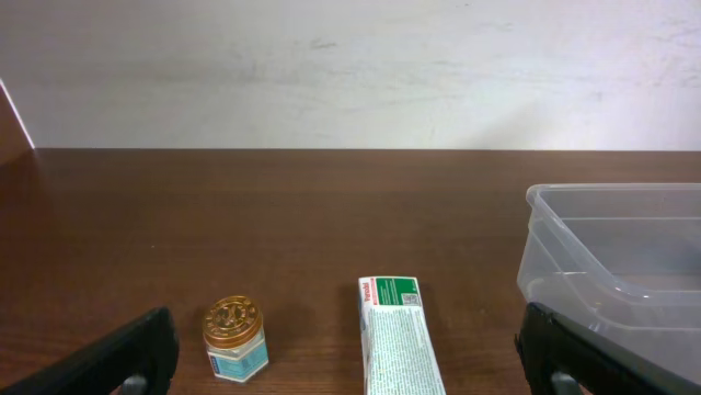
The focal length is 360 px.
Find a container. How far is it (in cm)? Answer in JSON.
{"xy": [627, 248], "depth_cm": 33.5}
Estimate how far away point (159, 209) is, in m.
0.46
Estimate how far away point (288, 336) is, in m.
0.29
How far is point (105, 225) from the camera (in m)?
0.43
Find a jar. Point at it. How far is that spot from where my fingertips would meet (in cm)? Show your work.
Where the fingertips would meet: pixel (347, 324), depth ~ 9.5 cm
Jar: pixel (232, 323), depth ~ 24.2 cm
Forward = object depth - fingertip depth = 24.2 - 9.5 = 14.7 cm
Right of the fingertips ~ -8.0 cm
Down from the fingertips ~ 5.1 cm
Total distance = sqrt(forward**2 + right**2 + down**2) = sqrt(14.7**2 + (-8.0)**2 + 5.1**2) = 17.5 cm
